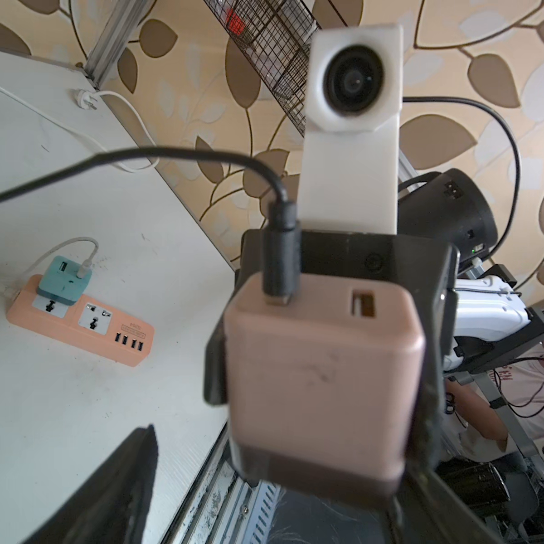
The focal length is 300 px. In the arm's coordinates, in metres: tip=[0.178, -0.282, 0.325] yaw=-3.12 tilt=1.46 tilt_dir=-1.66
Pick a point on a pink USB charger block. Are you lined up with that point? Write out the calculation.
Pink USB charger block: pixel (321, 376)
Spot straight below the gripper: (264, 442)
Offset right in the image ≈ -0.021 m (measured parallel to the ground, though from here the point appears right of the landing spot)
Offset up in the image ≈ -0.007 m (measured parallel to the ground, though from here the point appears above the landing spot)
Image right, in the arm's axes = (cos(yaw), sin(yaw)) = (cos(-3.12), sin(-3.12)) = (-1.000, -0.022)
Image up, in the arm's axes = (-sin(yaw), cos(yaw)) = (0.022, -1.000)
Move = offset right × image right + offset up × image up = -0.021 × (-1.000, -0.022) + (-0.007) × (0.022, -1.000) = (0.021, 0.007) m
New position = tip + move = (0.178, -0.282) + (0.021, 0.007) = (0.199, -0.275) m
Distance to move = √(0.021² + 0.007²) = 0.022 m
Lined up (within 0.02 m)? 0.022 ≥ 0.02, so no
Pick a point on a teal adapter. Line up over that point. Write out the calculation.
Teal adapter: pixel (65, 282)
Spot straight below the gripper: (264, 442)
Offset right in the image ≈ -0.079 m
Offset up in the image ≈ 0.215 m
Image right, in the arm's axes = (cos(yaw), sin(yaw)) = (cos(-3.12), sin(-3.12)) = (-1.000, -0.022)
Image up, in the arm's axes = (-sin(yaw), cos(yaw)) = (0.022, -1.000)
Move = offset right × image right + offset up × image up = -0.079 × (-1.000, -0.022) + 0.215 × (0.022, -1.000) = (0.084, -0.213) m
New position = tip + move = (0.178, -0.282) + (0.084, -0.213) = (0.262, -0.495) m
Distance to move = √(0.084² + (-0.213)²) = 0.229 m
Lined up to begin with (within 0.02 m)? 0.229 ≥ 0.02, so no
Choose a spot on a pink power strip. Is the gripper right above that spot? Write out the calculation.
Pink power strip: pixel (81, 325)
Spot straight below the gripper: (264, 442)
Offset right in the image ≈ -0.039 m
Offset up in the image ≈ 0.209 m
Image right, in the arm's axes = (cos(yaw), sin(yaw)) = (cos(-3.12), sin(-3.12)) = (-1.000, -0.022)
Image up, in the arm's axes = (-sin(yaw), cos(yaw)) = (0.022, -1.000)
Move = offset right × image right + offset up × image up = -0.039 × (-1.000, -0.022) + 0.209 × (0.022, -1.000) = (0.044, -0.208) m
New position = tip + move = (0.178, -0.282) + (0.044, -0.208) = (0.222, -0.490) m
Distance to move = √(0.044² + (-0.208)²) = 0.213 m
Lined up (within 0.02 m)? 0.213 ≥ 0.02, so no
